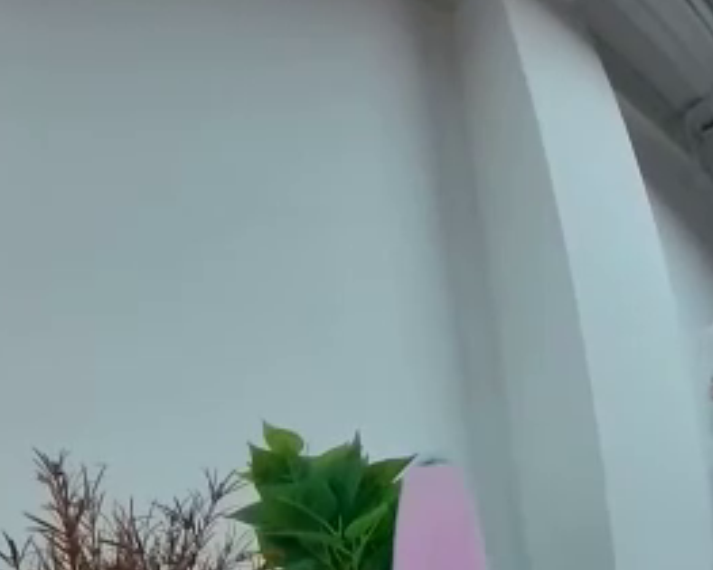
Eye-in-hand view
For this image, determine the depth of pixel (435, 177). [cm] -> approximately 117.9 centimetres
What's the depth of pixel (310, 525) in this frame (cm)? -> approximately 34.8 centimetres
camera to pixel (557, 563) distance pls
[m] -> approximately 0.739 metres
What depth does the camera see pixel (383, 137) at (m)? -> approximately 1.152 metres
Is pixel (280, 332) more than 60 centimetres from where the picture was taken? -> yep
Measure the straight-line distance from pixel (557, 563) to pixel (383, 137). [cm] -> approximately 120.0 centimetres
